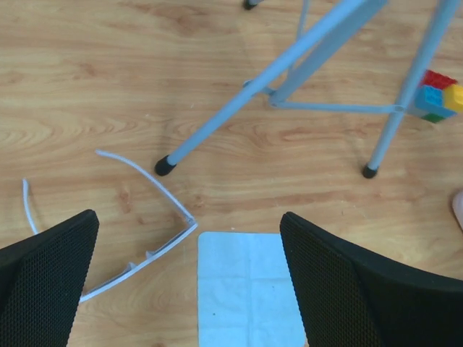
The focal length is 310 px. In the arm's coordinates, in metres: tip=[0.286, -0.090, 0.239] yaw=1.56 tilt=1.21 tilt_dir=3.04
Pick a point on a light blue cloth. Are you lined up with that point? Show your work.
Light blue cloth: pixel (247, 305)
Where the gripper would land, going straight down: (144, 253)
Error right in the image: about 0.128 m
Error up in the image: about -0.057 m
Image right, in the arm's axes = (cos(yaw), sin(yaw)) = (cos(1.56), sin(1.56)) = (0.011, 1.000)
Image up, in the arm's axes = (-sin(yaw), cos(yaw)) = (-1.000, 0.011)
Move = error right * image right + error up * image up = 0.128 * (0.011, 1.000) + (-0.057) * (-1.000, 0.011) = (0.058, 0.127) m
Goal = tip + move = (0.286, -0.090) + (0.058, 0.127) = (0.344, 0.037) m
Length of the move = sqrt(0.058^2 + 0.127^2) = 0.140 m
Lined up (within 0.02 m)? 0.140 >= 0.02, so no
